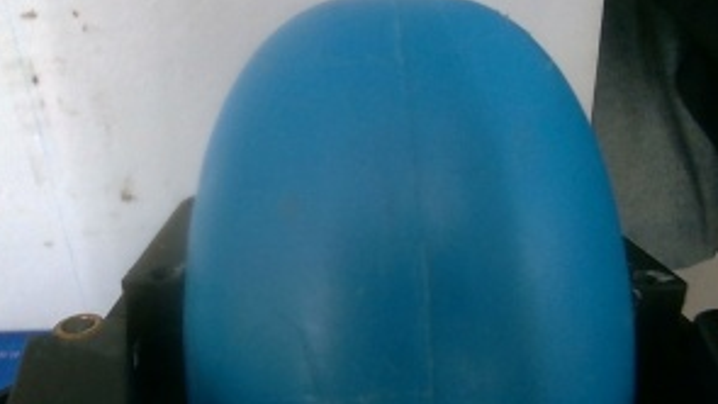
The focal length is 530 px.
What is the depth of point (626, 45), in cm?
37.3
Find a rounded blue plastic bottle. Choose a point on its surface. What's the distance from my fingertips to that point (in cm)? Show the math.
Where the fingertips would meet: at (371, 244), depth ~ 11.4 cm
Rounded blue plastic bottle: at (410, 290), depth ~ 6.4 cm
Ahead = object depth - fingertip depth = 6.4 - 11.4 = -5.0 cm
Right of the fingertips ~ 0.1 cm
Down from the fingertips ~ 0.2 cm
Total distance = sqrt(ahead**2 + right**2 + down**2) = sqrt((-5.0)**2 + 0.1**2 + 0.2**2) = 5.0 cm
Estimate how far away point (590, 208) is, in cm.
6.9
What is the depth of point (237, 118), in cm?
7.6
